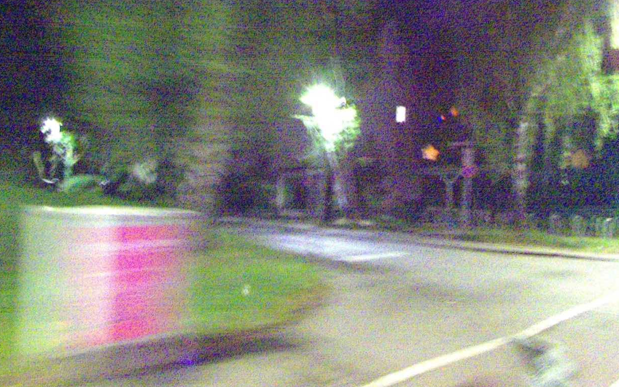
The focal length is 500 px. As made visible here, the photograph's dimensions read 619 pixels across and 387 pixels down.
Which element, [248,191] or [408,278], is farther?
[248,191]

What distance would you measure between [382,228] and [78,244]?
19.2 metres

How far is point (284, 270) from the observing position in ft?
23.7

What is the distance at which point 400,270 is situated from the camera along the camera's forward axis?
11.0m

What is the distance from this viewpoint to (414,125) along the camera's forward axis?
126 feet

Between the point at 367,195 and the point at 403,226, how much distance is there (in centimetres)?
394

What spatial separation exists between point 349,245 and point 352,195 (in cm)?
1053

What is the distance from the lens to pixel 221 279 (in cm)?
622

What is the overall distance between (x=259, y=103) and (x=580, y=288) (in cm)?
676

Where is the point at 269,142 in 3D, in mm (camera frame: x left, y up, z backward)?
(714, 861, -8708)

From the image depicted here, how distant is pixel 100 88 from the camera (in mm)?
5722

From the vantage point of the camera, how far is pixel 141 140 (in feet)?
19.5

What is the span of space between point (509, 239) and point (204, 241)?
14.4m

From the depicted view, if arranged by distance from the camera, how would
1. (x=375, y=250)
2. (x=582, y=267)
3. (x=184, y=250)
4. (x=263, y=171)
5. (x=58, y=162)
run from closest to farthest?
(x=184, y=250) < (x=582, y=267) < (x=375, y=250) < (x=58, y=162) < (x=263, y=171)

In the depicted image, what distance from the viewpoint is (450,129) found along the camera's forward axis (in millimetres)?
30288

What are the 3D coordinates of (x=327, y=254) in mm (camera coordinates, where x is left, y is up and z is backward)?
(-460, -1519, -13144)

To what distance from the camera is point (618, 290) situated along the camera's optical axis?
970cm

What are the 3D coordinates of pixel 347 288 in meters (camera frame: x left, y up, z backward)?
(-0.57, -1.41, -7.73)

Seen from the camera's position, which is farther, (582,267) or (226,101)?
(582,267)

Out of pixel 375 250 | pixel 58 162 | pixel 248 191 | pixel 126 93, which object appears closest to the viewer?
pixel 126 93

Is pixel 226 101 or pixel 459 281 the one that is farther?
pixel 459 281

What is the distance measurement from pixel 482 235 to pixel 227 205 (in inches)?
702

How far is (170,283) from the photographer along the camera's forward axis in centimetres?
547
